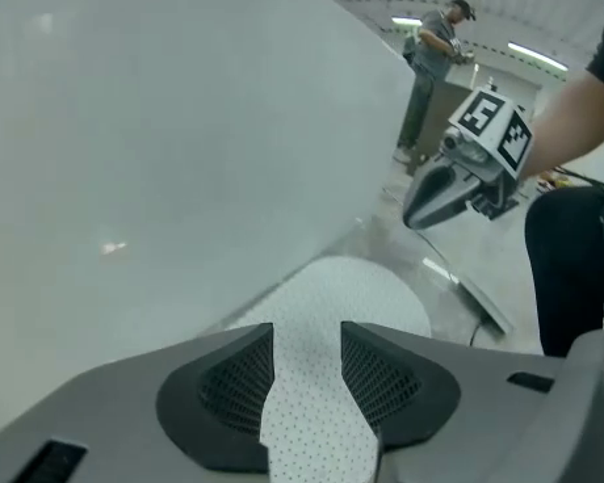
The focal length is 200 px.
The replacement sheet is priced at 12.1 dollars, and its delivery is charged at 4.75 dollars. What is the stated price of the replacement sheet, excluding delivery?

The replacement sheet is priced at 12.1 dollars.

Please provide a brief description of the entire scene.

A gripper with dark textured jaws is at a piece of white material covered in small dots, beside a large, glossy, pale surface. On the right, a person's arm is next to a device bearing black-and-white square markers. In the background, a person wearing a cap stands in a bright indoor space with ceiling lights.

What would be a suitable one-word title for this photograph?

Gripper

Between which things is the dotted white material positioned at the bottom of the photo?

Between two dark gripper jaws.

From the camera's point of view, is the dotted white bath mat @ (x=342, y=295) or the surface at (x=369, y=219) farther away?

The surface at (x=369, y=219).

